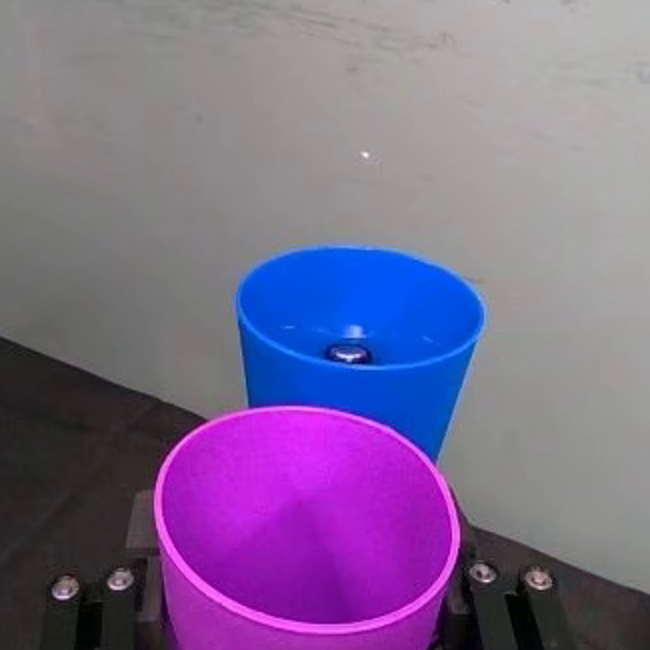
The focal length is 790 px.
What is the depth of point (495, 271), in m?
0.626
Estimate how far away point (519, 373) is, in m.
0.659
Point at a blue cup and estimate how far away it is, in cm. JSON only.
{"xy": [369, 331], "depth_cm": 23.0}
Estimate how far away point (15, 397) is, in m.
0.438
